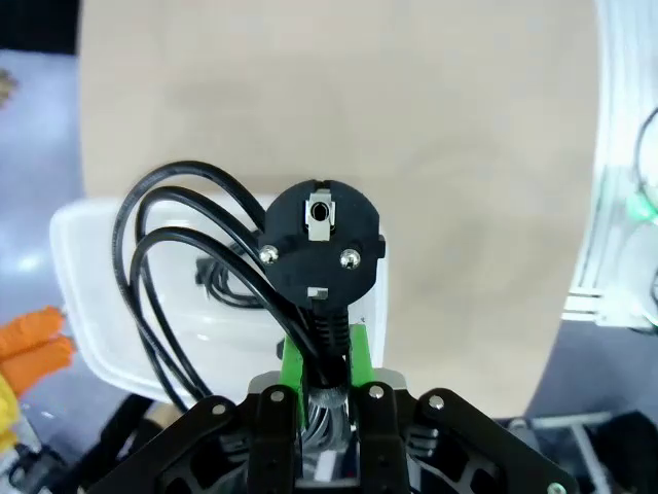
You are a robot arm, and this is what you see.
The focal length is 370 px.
the round plug at (322, 241) z-depth (mm) = 106
range to the surface at (585, 383) (mm) = 1382
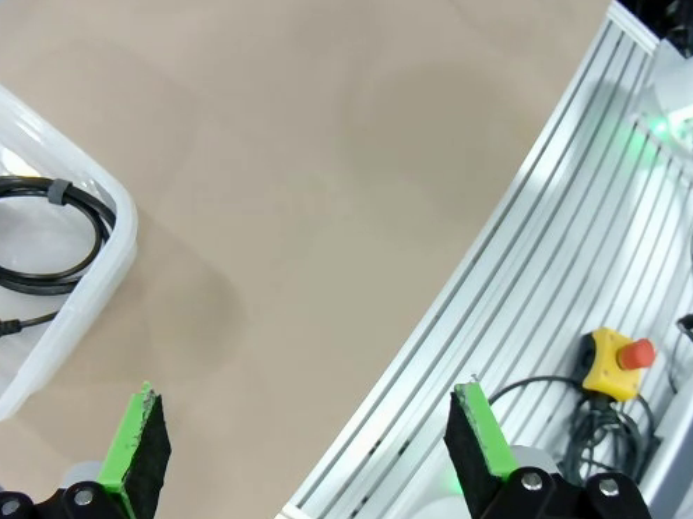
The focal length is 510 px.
the ribbed metal rail at (520, 275) z-depth (mm) = 642
range to the yellow emergency-stop box at (615, 356) (mm) = 579
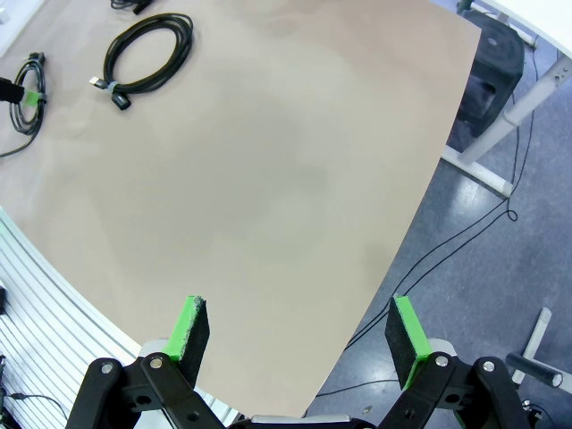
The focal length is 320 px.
the coil at (147, 54) z-depth (mm) = 404
range to the surface at (142, 250) (mm) = 357
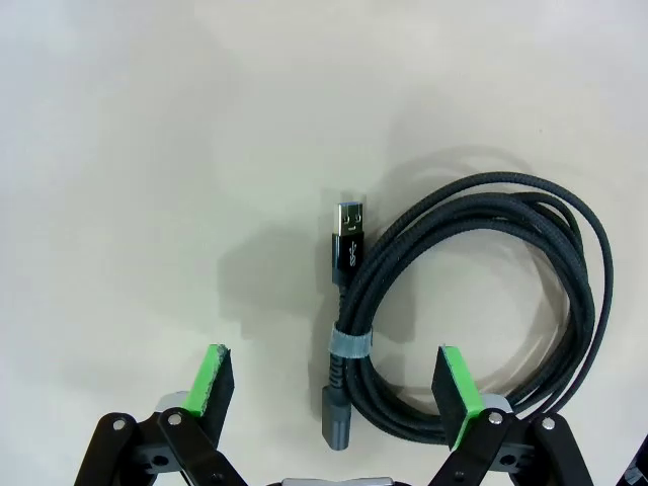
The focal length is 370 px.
the USB plug at (347, 230) z-depth (mm) = 141
range to the surface at (124, 250) (mm) = 158
